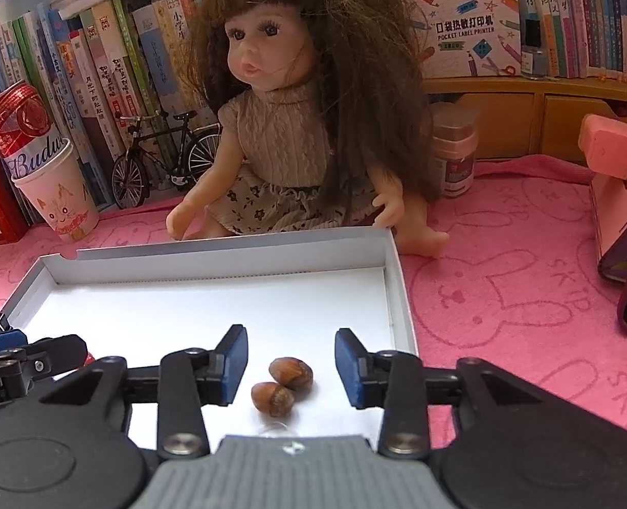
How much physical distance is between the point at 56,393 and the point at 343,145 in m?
0.232

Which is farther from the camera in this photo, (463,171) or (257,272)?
(463,171)

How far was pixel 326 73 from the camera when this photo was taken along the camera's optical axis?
231 mm

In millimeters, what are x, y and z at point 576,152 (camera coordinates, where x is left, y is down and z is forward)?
(-272, -102, 315)

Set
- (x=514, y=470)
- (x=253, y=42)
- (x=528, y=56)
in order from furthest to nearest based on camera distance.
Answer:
(x=528, y=56) → (x=253, y=42) → (x=514, y=470)

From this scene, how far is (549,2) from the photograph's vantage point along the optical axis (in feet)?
0.833

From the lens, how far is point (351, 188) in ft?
0.908

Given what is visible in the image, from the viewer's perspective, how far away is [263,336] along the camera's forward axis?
228 millimetres

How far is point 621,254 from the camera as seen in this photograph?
7.52 inches

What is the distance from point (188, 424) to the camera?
6.2 centimetres

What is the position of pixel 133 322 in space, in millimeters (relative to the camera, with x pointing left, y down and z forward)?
(129, 50, 250)

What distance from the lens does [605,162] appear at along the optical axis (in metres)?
0.203

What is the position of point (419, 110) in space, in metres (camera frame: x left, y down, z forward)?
(-0.073, -0.098, 0.241)

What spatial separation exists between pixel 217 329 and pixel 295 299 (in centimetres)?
5.5

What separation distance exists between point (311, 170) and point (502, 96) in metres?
0.202

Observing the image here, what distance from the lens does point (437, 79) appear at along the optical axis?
30.9 centimetres

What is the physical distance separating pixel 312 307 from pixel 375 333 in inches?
1.77

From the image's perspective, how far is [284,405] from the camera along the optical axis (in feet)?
0.586

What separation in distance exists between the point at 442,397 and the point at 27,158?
0.385 m

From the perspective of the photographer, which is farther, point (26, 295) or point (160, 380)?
point (26, 295)

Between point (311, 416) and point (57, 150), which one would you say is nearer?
point (311, 416)

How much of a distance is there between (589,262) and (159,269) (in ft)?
1.071

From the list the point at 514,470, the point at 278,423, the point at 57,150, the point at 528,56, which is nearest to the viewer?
the point at 514,470
